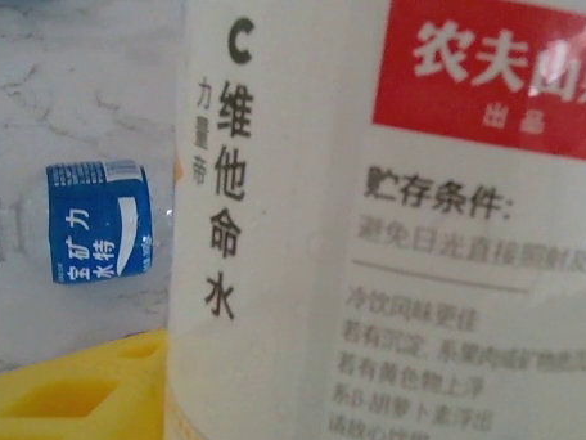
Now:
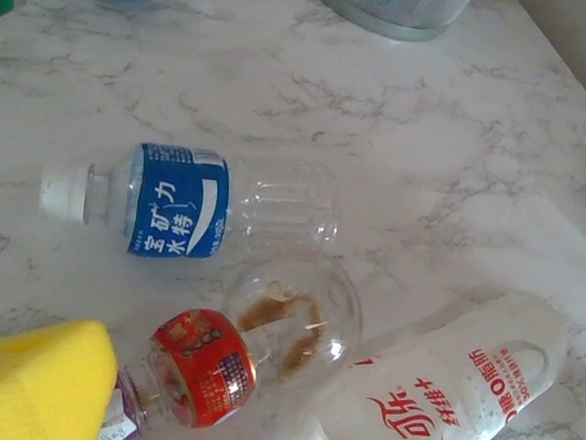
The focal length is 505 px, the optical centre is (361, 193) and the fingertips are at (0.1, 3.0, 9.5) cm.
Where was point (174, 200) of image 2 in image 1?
[89, 226]
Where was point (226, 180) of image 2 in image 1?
[146, 193]
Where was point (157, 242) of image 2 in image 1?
[81, 271]
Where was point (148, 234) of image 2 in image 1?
[69, 266]
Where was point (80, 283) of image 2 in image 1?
[12, 320]
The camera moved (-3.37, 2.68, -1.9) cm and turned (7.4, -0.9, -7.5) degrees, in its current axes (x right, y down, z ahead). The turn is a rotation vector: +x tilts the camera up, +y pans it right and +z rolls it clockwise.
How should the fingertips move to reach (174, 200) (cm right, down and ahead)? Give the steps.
Same point in image 1: (89, 226)
Lens distortion: small
Corrected for the turn = (89, 226) rotated by (-7.4, 0.9, 7.5) degrees = (90, 256)
Parallax in x = 90 - 174 = -84 px
Pixels from centre = 90 - 361 = -271 px
Depth = (focal length × move right - pixels from centre × move ahead) / parallax = (505 × (-3.37) - (-271) × (-1.9)) / (-84) = (-1701.85 - 514.9) / (-84) = -2216.75 / (-84) = 26.4 cm
Right of the camera = (x - centre x) × depth / focal length = (174 - 361) × 26.4 / 505 = -9.8 cm
Down from the camera = (y - centre y) × depth / focal length = (200 - 193) × 26.4 / 505 = 0.4 cm
From the fingertips = (right, down, depth) - fingertips = (-9.8, 0.4, 26.4) - (0.1, 3.0, 9.5) = (-9.9, -2.6, 16.9) cm
Between the fingers? no
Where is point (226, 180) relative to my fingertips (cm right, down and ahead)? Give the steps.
Same point in image 1: (146, 193)
Lens distortion: small
Corrected for the turn = (146, 193) rotated by (-7.4, 0.9, 7.5) degrees = (152, 231)
Parallax in x = 152 - 226 = -74 px
Pixels from centre = 152 - 361 = -209 px
Depth = (focal length × move right - pixels from centre × move ahead) / parallax = (505 × (-3.37) - (-209) × (-1.9)) / (-74) = (-1701.85 - 397.1) / (-74) = -2098.95 / (-74) = 28.4 cm
Right of the camera = (x - centre x) × depth / focal length = (226 - 361) × 28.4 / 505 = -7.6 cm
Down from the camera = (y - centre y) × depth / focal length = (180 - 193) × 28.4 / 505 = -0.7 cm
From the fingertips = (right, down, depth) - fingertips = (-7.6, -0.7, 28.4) - (0.1, 3.0, 9.5) = (-7.7, -3.7, 18.9) cm
Between the fingers? no
